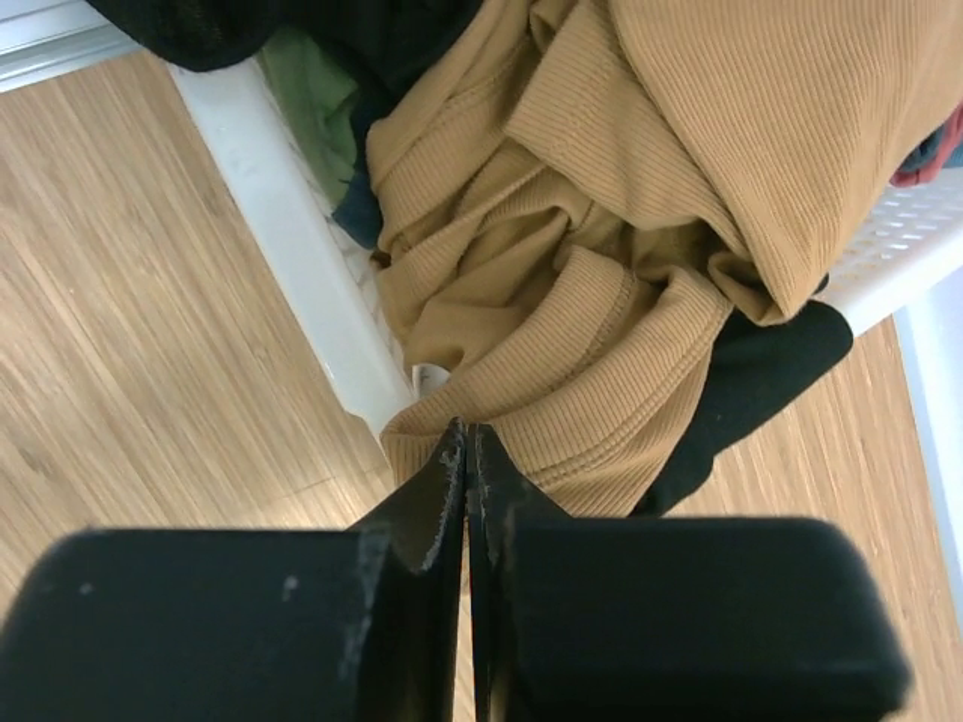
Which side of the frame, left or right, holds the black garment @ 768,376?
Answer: right
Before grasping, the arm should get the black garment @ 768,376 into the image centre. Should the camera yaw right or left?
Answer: right
